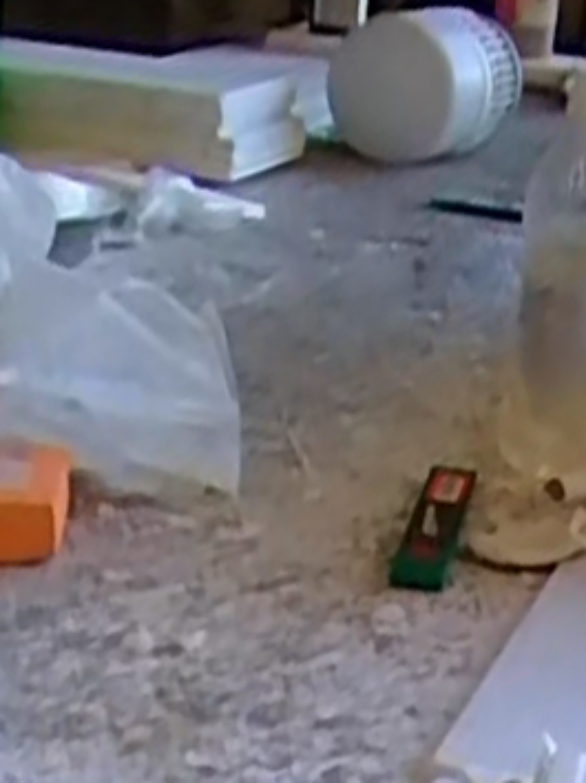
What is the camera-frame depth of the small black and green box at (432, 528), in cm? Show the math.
Edges: (455, 467), (411, 588)
Physical size parallel to the image plane ≈ 5.8 cm
Apparent size = √((455 - 411)² + (588 - 467)²) = 129 px
Focal length ≈ 1470 px
Depth = focal length × physical size / apparent size = 1470 × 5.8 / 129 = 66.1 cm
